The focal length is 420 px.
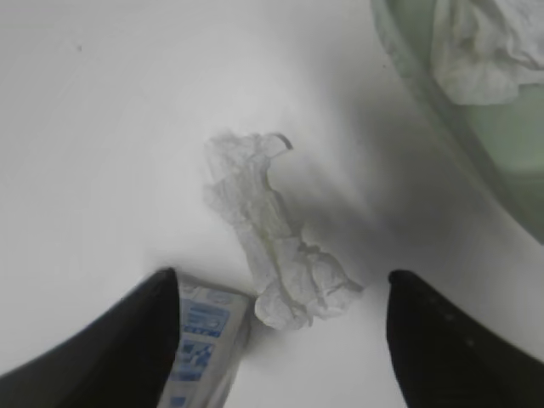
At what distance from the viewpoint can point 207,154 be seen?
22.7 cm

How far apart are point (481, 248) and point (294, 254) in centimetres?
10.3

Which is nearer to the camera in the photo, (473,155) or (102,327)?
(102,327)

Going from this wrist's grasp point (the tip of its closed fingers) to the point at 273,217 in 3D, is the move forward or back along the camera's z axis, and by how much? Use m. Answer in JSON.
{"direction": "forward", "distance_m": 0.111}

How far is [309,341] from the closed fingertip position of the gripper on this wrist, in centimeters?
14.7

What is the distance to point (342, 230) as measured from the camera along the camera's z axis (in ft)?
0.770

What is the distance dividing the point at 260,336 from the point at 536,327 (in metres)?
0.159

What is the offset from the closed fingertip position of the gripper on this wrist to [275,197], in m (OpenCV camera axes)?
(0.000, -0.028, 0.109)

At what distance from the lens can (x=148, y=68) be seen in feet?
0.718

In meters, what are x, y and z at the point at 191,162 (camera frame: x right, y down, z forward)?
(-0.044, -0.015, 0.228)

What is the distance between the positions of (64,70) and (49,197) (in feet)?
0.233

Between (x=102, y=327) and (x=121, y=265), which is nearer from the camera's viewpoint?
(x=102, y=327)

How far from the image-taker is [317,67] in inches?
8.49

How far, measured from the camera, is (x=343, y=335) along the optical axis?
9.84 inches

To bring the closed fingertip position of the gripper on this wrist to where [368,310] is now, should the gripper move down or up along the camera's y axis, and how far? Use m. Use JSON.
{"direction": "down", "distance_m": 0.039}

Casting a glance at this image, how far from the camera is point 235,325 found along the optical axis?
220mm

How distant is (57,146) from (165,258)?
85 millimetres

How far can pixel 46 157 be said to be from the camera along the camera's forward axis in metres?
0.233

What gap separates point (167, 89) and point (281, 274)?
118 millimetres

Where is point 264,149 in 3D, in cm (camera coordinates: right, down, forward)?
(-0.4, -2.2, 22.5)

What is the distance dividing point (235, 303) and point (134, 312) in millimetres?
147

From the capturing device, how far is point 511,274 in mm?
235

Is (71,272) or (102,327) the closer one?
(102,327)

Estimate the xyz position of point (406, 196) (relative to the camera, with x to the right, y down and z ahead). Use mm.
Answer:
(73, 4, 227)

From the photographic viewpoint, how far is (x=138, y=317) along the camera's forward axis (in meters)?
0.091
